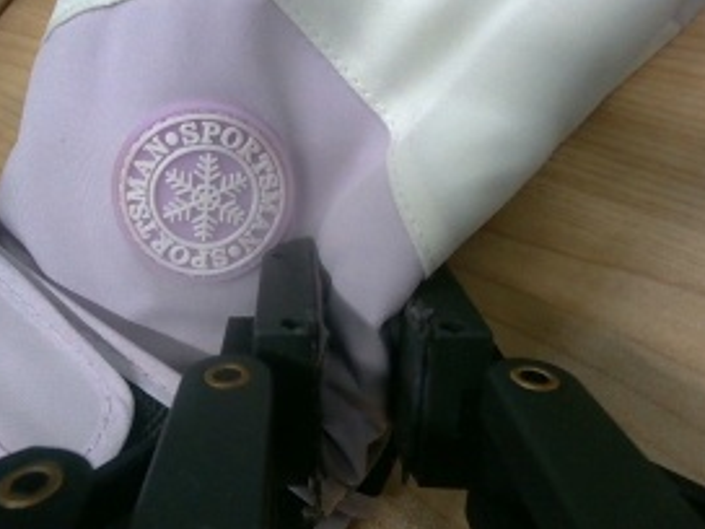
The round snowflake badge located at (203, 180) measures 2.8 centimetres across.
